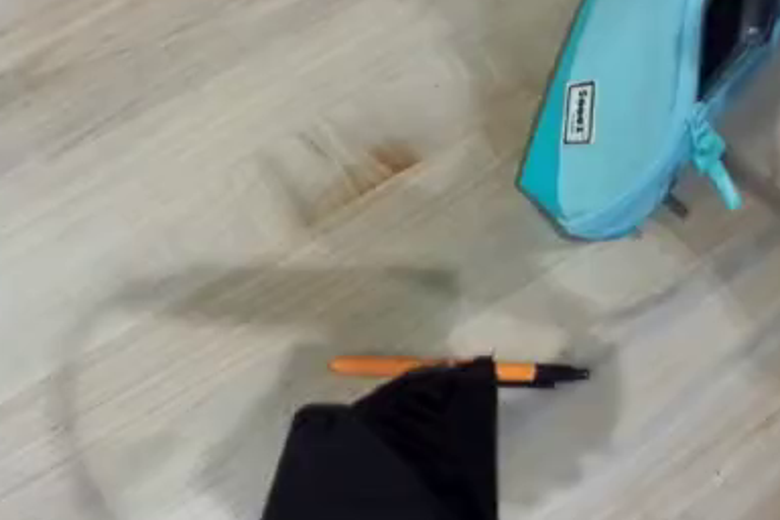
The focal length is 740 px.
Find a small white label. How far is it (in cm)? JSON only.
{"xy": [579, 94], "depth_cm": 39.5}
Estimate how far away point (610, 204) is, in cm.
38.2
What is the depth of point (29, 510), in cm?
36.3
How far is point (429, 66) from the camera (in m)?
0.418
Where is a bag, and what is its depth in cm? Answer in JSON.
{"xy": [624, 118], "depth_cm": 37.4}
